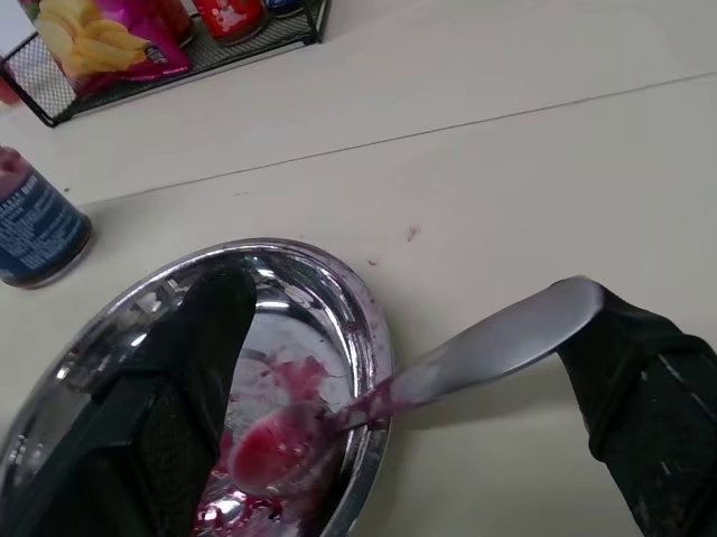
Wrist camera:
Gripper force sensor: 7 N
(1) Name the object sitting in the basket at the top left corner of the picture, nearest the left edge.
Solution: A bag of chips
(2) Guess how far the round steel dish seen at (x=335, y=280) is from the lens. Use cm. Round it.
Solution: Depth: 16 centimetres.
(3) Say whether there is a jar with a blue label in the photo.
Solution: Yes, at the left edge.
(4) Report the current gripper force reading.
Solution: The gripper force sensor reads 7 N.
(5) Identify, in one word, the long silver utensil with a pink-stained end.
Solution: Spoon
